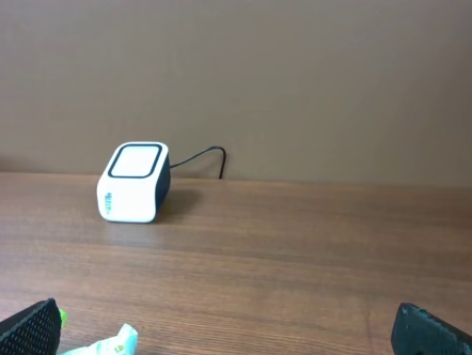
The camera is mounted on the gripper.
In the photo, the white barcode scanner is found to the left of the gripper.
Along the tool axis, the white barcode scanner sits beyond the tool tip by 37.9 cm.
